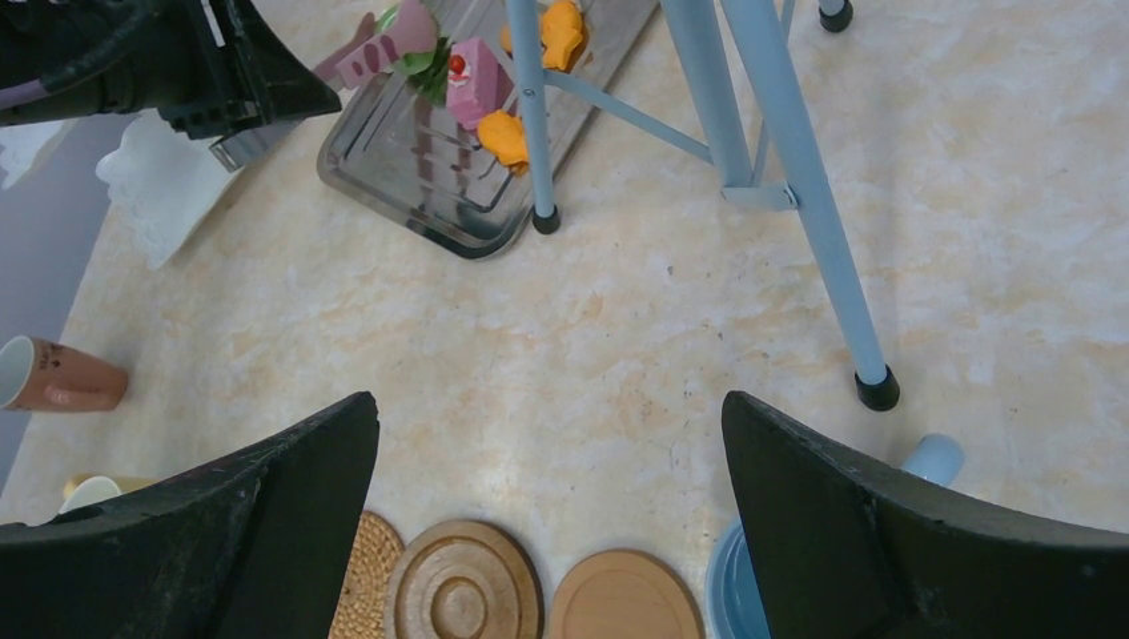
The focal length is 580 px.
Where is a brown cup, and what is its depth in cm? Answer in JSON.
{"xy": [56, 380], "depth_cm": 52.7}
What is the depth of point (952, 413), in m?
0.293
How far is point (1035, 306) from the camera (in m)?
0.292
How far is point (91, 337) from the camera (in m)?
0.647
